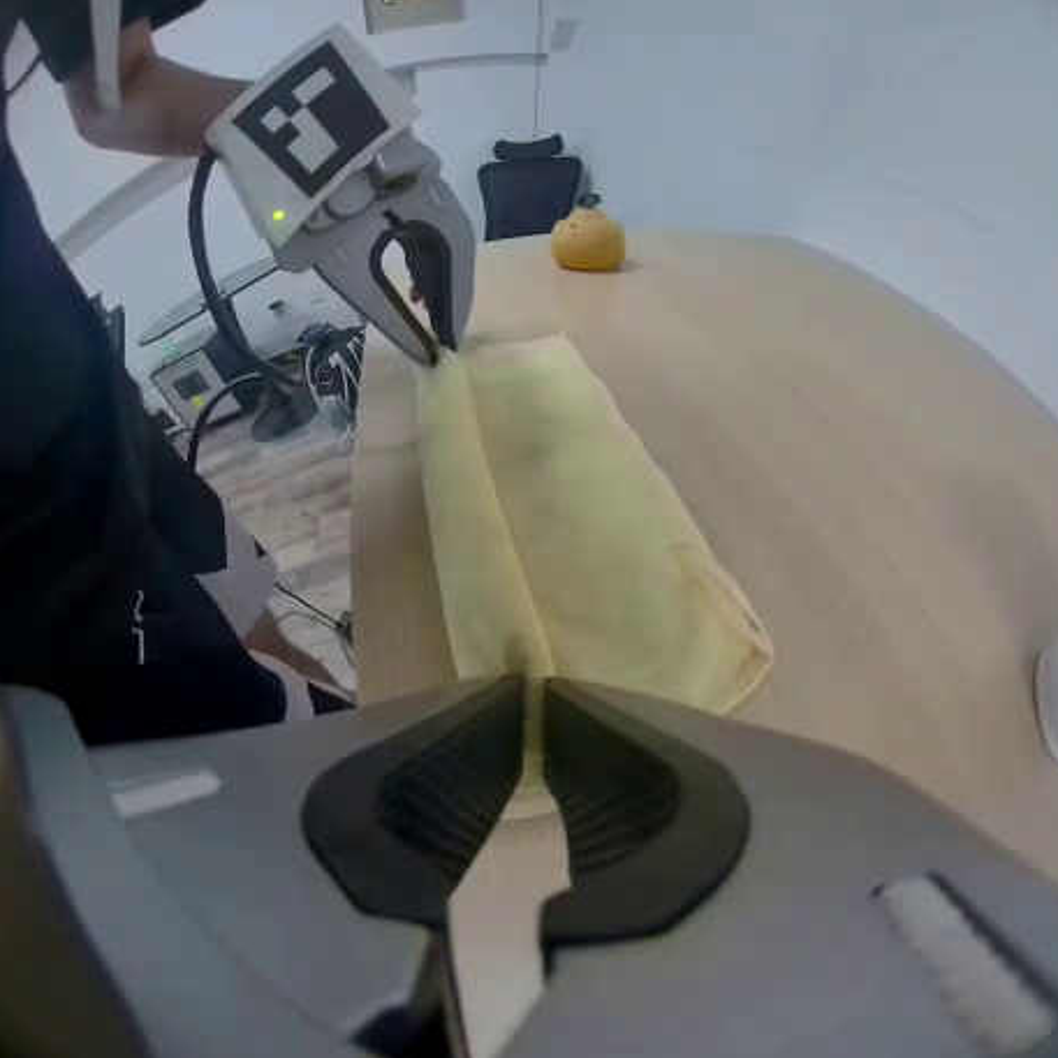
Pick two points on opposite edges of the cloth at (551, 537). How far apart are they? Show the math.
Physical size ≈ 12.2 cm
Endpoints: (436, 555), (688, 516)
Size in pixels = sqrt((688 - 436)^2 + (555 - 516)^2) = 255 px
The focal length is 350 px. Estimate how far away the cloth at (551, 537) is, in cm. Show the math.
Depth = focal length * physical size / size in pixels = 350 * 12.2 / 255 = 16.7 cm
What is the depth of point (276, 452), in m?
1.418
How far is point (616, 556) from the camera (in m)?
0.155
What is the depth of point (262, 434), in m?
1.488
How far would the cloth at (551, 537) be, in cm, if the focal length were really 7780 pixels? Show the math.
Depth = focal length * physical size / size in pixels = 7780 * 12.2 / 255 = 372.2 cm
